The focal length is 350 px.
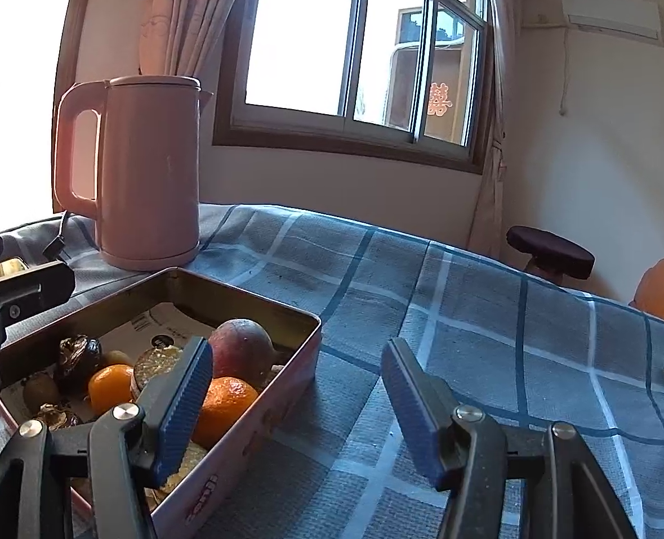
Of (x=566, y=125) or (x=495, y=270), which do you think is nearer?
(x=495, y=270)

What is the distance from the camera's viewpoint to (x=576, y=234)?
1.958 metres

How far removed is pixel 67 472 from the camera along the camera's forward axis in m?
0.055

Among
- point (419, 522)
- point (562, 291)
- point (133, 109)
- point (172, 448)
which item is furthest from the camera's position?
point (562, 291)

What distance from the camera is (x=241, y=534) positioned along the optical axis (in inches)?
5.13

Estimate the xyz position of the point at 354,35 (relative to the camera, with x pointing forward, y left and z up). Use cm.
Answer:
(128.8, -12.8, 104.1)

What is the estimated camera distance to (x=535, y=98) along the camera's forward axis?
6.467 feet

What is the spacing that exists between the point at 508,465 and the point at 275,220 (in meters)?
0.426

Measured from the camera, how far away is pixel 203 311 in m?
0.292

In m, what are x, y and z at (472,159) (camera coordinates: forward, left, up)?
(2.128, -0.970, 0.728)

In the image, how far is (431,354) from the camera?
0.296 meters

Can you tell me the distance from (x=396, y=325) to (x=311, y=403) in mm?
134

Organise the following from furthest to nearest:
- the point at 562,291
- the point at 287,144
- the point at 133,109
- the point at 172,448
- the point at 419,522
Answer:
1. the point at 287,144
2. the point at 562,291
3. the point at 133,109
4. the point at 419,522
5. the point at 172,448

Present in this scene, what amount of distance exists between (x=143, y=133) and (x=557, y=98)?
260.9 centimetres

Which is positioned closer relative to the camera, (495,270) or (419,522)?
(419,522)

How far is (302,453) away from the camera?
0.622 ft

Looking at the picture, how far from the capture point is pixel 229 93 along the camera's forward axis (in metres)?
1.026

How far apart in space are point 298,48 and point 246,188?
25.03 inches

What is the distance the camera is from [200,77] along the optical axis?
33.74 inches

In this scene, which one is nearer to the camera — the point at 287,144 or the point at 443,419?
the point at 443,419

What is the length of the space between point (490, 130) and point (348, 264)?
2206mm

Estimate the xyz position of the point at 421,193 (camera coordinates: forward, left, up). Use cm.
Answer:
(186.3, -50.7, 41.7)

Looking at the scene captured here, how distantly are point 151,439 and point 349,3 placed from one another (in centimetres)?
171.2
